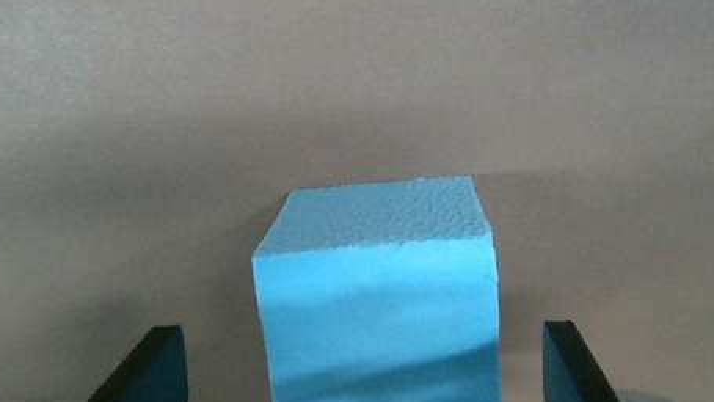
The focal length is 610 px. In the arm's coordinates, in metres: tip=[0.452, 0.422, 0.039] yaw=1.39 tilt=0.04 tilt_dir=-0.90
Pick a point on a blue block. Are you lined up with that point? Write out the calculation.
Blue block: pixel (382, 338)
Spot straight below the gripper: (365, 335)
Gap right in the picture ~ 0.007 m
Gap up in the picture ~ 0.013 m
Picture right, in the arm's axes = (cos(yaw), sin(yaw)) = (cos(1.39), sin(1.39)) = (0.180, 0.984)
Picture up, in the arm's axes = (-sin(yaw), cos(yaw)) = (-0.984, 0.180)
Move = gap right * picture right + gap up * picture up = 0.007 * (0.180, 0.984) + 0.013 * (-0.984, 0.180) = (-0.012, 0.009) m
Goal = tip + move = (0.452, 0.422) + (-0.012, 0.009) = (0.440, 0.431) m
Length of the move = sqrt((-0.012)**2 + 0.009**2) = 0.015 m
Lined up (within 0.02 m)? 0.015 < 0.02, so yes
